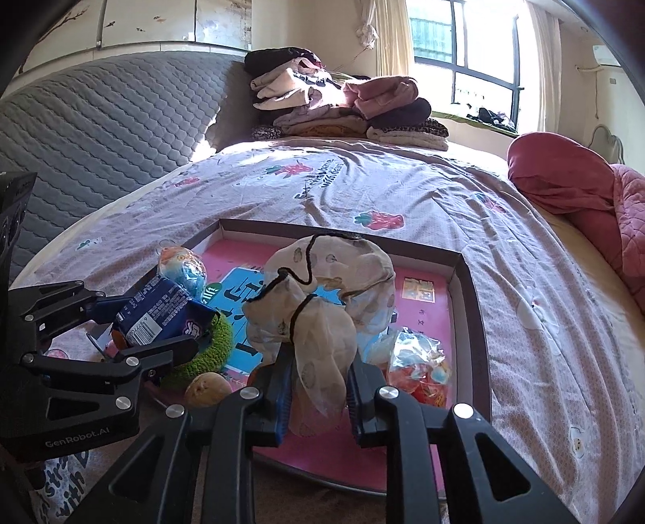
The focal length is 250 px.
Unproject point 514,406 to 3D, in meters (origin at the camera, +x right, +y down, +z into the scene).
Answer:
(0.145, 0.092, 0.123)

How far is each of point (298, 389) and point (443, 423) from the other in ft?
0.195

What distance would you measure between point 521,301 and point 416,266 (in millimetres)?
129

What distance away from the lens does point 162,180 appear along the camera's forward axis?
0.600m

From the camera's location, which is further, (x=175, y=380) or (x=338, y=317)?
(x=175, y=380)

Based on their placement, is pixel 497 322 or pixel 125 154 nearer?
pixel 497 322

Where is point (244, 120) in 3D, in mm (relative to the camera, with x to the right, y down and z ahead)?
(-396, -844, 1046)

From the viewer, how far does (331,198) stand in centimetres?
40.6

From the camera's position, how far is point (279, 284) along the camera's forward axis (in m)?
0.104

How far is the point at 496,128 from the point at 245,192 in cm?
283.3

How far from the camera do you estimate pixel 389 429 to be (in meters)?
0.064

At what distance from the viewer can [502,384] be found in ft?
0.461

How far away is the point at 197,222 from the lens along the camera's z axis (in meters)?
0.340

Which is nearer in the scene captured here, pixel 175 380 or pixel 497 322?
pixel 175 380

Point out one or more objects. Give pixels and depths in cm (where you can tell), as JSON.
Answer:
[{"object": "candy bag", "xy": [419, 367], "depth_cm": 10.7}, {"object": "beige cloth pouch", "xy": [323, 290]}, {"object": "green knitted ring", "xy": [218, 343]}]

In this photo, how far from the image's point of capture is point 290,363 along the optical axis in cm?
9.7

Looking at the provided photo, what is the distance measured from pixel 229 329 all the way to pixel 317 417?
10.8cm

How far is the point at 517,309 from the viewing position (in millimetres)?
199
